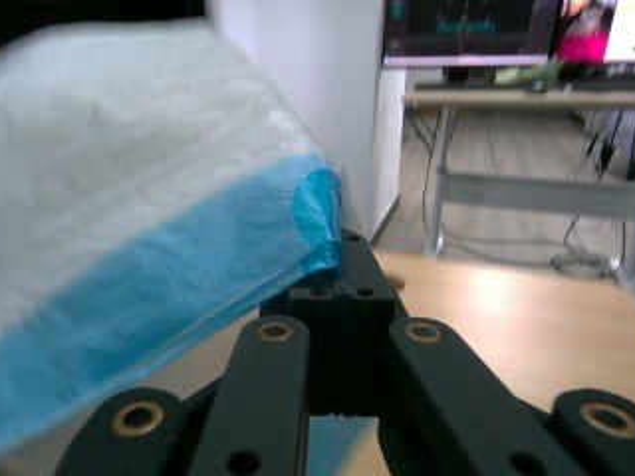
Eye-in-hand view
Operator: How far do you reckon the surface at (481, 84) is from the surface at (318, 102)?
Robot: ~0.62 metres
Operator: Work out how far the surface at (542, 219) is from the camera's viewpoint.
Robot: ~2.38 metres
Operator: How far is the surface at (542, 219) away from the surface at (358, 211)?
Robot: ~1.10 metres
Operator: the depth at the surface at (336, 74)?
Robot: ~1.74 metres
Operator: If you measured straight from the surface at (336, 74) to the surface at (634, 373) with a ruler, what would you get?
Robot: ~1.59 metres
Operator: Find the depth of the surface at (634, 373).
Robot: ~0.36 metres
Operator: Find the distance between the surface at (358, 211) and the camera.
Robot: ~1.95 metres
Operator: Camera-to-surface at (318, 102) range?
Robot: ~1.80 metres
